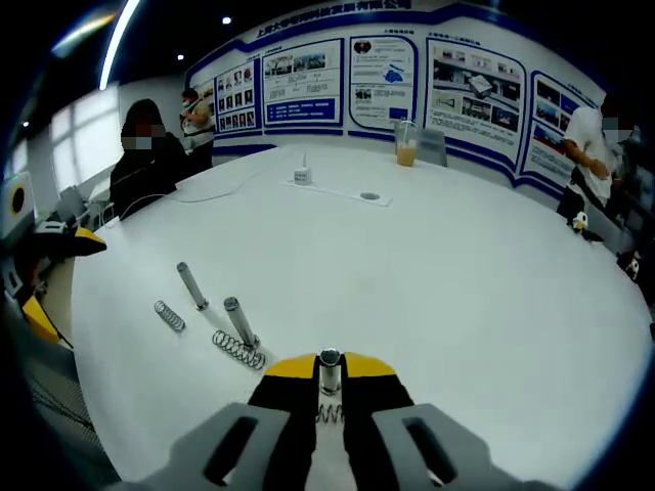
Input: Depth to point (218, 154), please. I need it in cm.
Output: Point (218, 154) sits 331.6 cm from the camera.
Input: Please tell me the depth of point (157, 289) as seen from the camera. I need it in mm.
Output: The camera is separated from point (157, 289) by 215 mm.
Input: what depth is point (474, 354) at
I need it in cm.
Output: The depth of point (474, 354) is 15.7 cm.
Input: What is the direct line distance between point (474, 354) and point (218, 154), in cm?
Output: The distance of point (474, 354) from point (218, 154) is about 432.2 cm.
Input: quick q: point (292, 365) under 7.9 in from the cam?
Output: Yes
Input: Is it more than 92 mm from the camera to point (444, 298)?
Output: Yes
